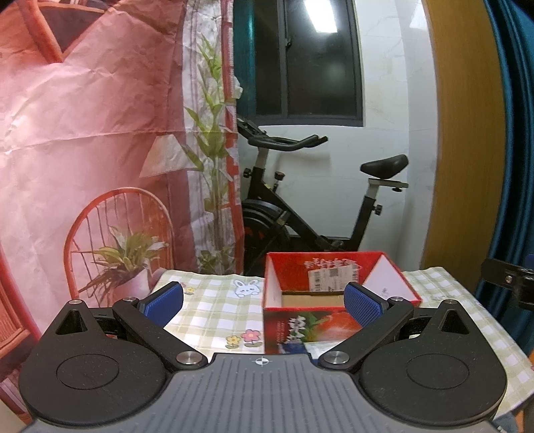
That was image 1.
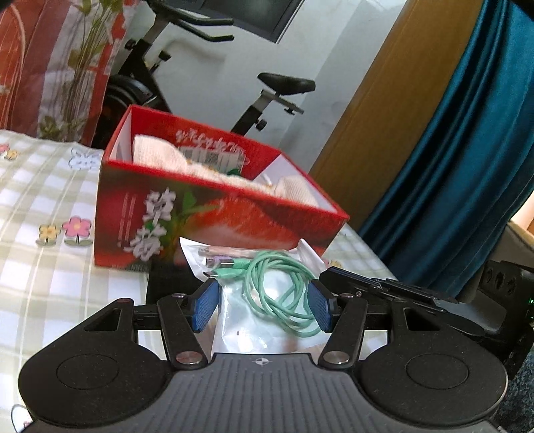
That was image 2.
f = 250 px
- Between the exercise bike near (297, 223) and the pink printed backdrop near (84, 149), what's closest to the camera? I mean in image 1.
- the pink printed backdrop
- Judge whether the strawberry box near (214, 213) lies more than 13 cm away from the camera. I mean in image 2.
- yes
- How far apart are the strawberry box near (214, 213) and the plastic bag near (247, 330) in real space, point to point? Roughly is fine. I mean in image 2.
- 13 cm
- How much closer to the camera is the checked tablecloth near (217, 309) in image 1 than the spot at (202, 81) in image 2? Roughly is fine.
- 52 cm
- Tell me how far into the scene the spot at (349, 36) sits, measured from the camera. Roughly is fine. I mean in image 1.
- 122 cm
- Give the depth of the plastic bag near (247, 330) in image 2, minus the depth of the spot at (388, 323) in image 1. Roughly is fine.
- 9 cm
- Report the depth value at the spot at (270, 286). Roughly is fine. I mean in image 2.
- 19 cm
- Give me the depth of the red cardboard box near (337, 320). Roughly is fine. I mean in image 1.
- 41 cm
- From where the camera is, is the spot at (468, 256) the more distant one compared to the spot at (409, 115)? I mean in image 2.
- no
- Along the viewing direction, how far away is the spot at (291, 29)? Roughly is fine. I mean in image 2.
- 101 cm
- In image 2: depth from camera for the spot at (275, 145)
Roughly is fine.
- 138 cm
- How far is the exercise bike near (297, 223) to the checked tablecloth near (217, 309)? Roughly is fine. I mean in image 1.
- 81 cm
